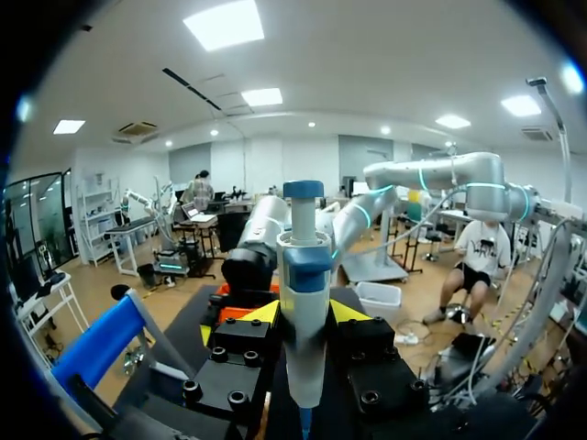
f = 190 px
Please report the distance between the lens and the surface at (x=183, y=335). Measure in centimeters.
47.1 cm

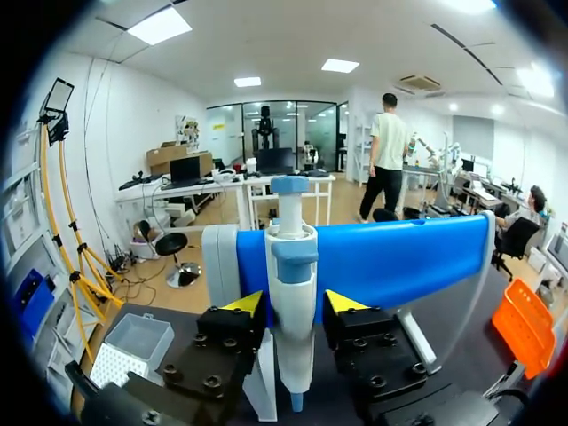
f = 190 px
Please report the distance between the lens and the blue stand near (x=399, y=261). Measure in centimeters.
12.1 cm

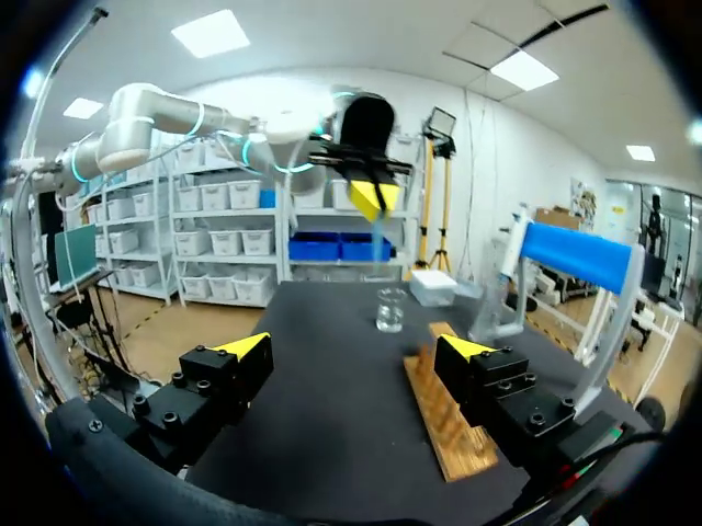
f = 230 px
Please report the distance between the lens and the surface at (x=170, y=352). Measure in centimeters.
120.7 cm

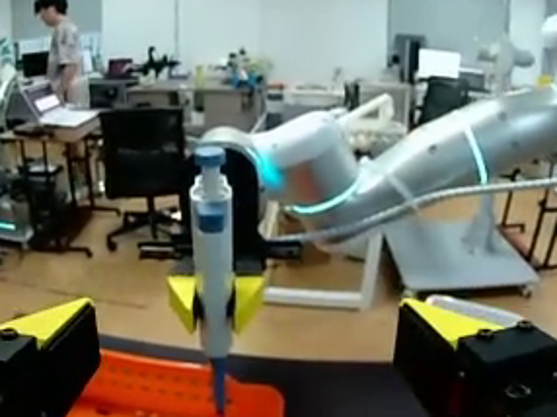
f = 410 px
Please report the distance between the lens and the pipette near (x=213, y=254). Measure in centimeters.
24.0 cm

